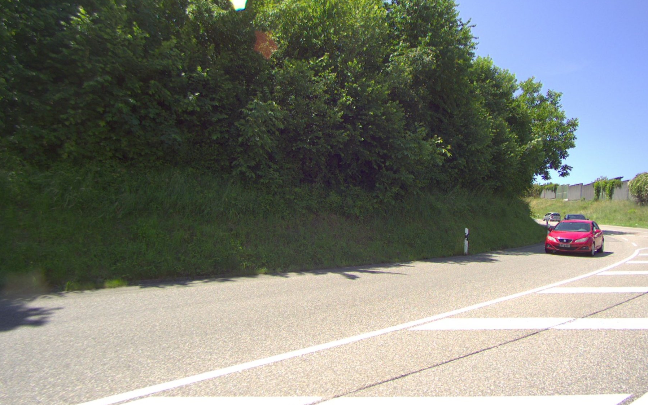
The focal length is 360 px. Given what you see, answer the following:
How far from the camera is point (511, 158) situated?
23.6 metres

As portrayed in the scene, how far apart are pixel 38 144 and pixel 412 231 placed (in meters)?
12.4

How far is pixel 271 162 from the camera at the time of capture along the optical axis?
12.4 m

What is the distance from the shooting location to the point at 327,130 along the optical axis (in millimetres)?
13146

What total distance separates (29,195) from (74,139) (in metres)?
2.53

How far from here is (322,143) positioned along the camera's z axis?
12.7 meters

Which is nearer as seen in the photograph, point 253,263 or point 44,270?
point 44,270

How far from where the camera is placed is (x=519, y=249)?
51.1ft

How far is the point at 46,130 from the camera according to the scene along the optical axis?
29.5 feet

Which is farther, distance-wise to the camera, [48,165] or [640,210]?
[640,210]

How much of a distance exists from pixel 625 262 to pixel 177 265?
1347 cm

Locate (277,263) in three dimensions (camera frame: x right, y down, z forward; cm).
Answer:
(-125, 156, 952)

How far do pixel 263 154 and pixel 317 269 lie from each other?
13.9ft

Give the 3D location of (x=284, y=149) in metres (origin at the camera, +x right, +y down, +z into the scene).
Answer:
(-1.51, -1.94, 13.60)

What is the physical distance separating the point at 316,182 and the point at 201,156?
13.3 ft

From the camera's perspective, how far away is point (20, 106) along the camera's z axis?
883 centimetres

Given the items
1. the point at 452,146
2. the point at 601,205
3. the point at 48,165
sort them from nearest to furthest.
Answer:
the point at 48,165
the point at 452,146
the point at 601,205

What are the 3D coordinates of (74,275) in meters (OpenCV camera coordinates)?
(-4.89, 1.38, 6.96)

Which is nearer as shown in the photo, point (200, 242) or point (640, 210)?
point (200, 242)

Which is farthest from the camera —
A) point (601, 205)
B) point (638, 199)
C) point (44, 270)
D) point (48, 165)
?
point (601, 205)

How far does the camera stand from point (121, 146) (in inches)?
398

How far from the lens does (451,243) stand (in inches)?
593

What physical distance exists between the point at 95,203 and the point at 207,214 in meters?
2.63
